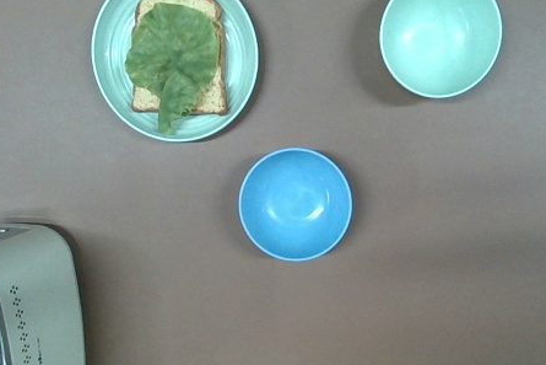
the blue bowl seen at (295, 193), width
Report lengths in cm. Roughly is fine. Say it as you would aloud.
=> fourteen centimetres
